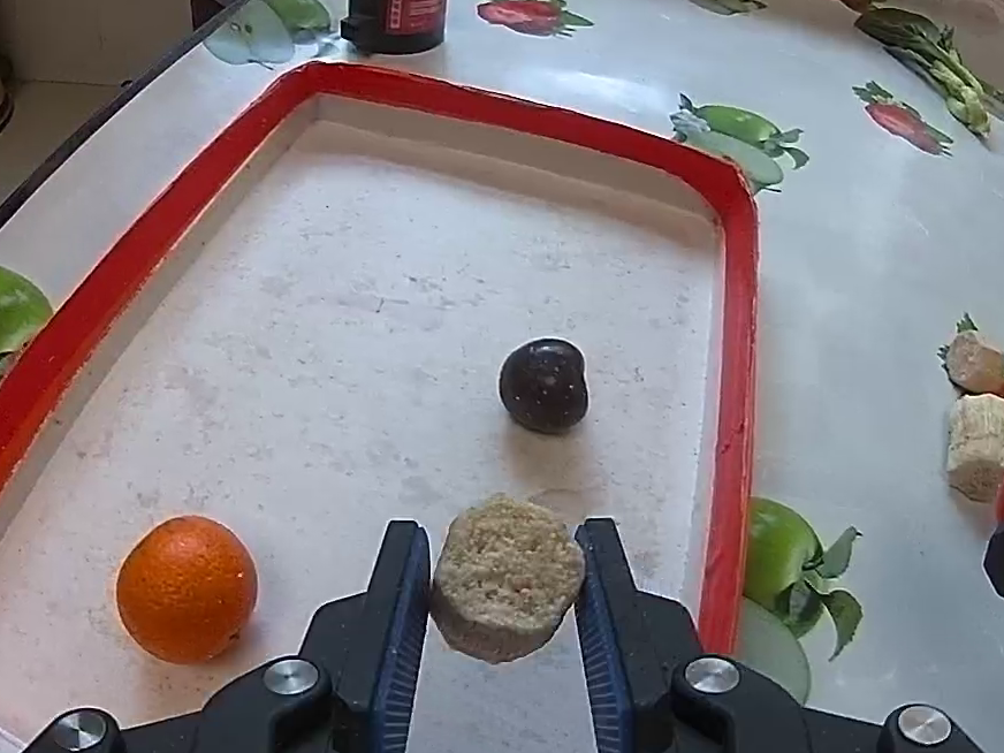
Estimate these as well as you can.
Q1. If things can only be pushed leftward in the camera's view, which of the beige chunk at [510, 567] or the orange at [190, 577] should be pushed to widen the gap between them?
A1. the orange

Q2. Suppose a sheet of paper hides the photo's left half. Would most of the orange at [190, 577] be hidden?
A2. yes

